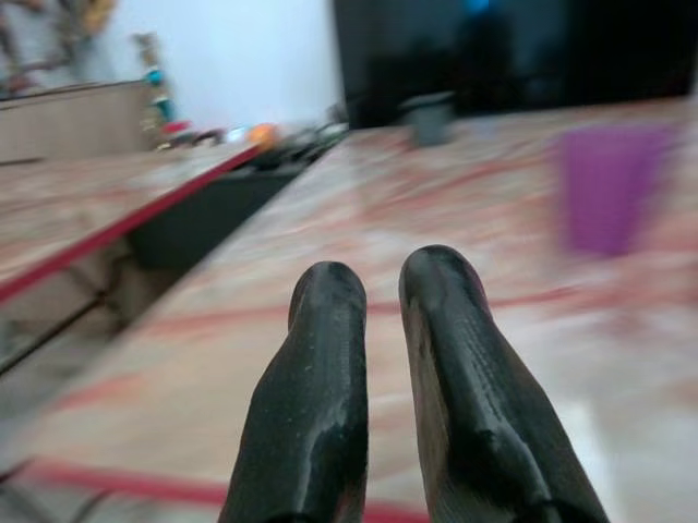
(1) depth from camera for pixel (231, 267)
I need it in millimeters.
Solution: 423 mm.
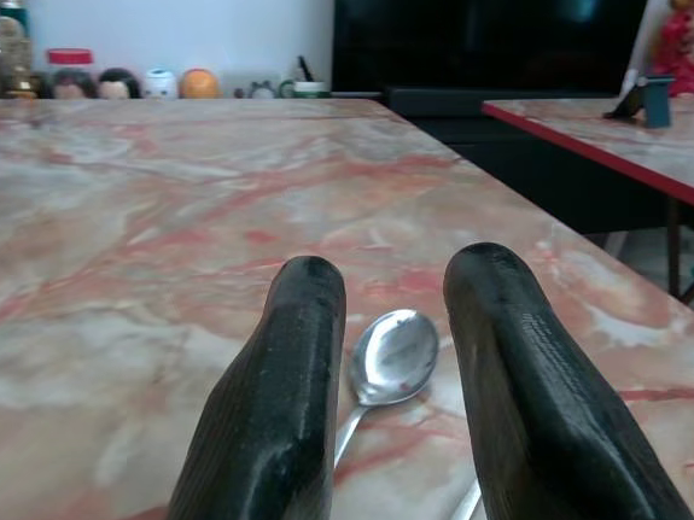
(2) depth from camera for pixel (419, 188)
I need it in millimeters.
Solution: 488 mm.
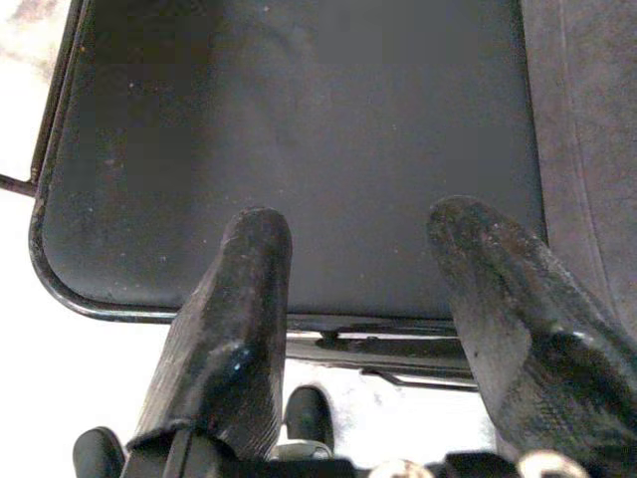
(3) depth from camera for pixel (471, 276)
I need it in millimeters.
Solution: 78 mm.
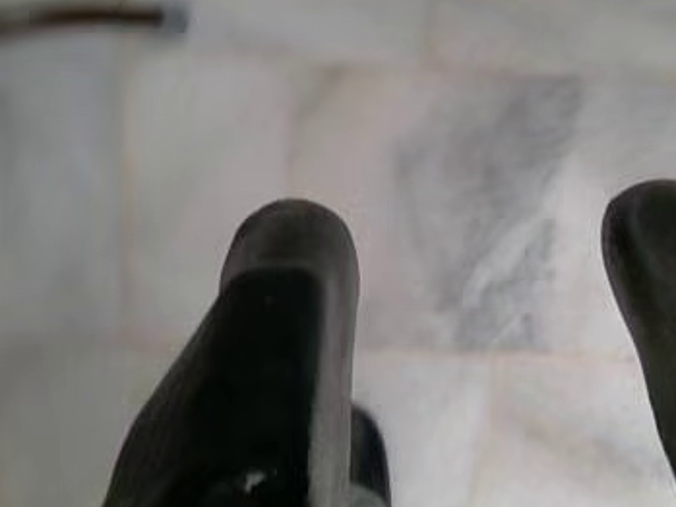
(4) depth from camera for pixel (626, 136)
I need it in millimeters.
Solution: 670 mm.
